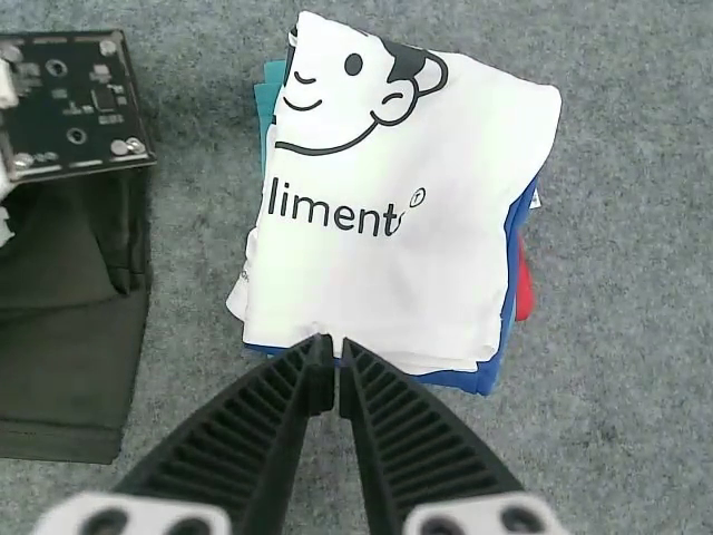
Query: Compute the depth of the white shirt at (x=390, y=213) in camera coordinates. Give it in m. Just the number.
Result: 0.261
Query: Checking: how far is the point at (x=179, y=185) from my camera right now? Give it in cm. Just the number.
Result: 29.7
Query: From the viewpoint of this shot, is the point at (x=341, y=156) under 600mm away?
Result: Yes.
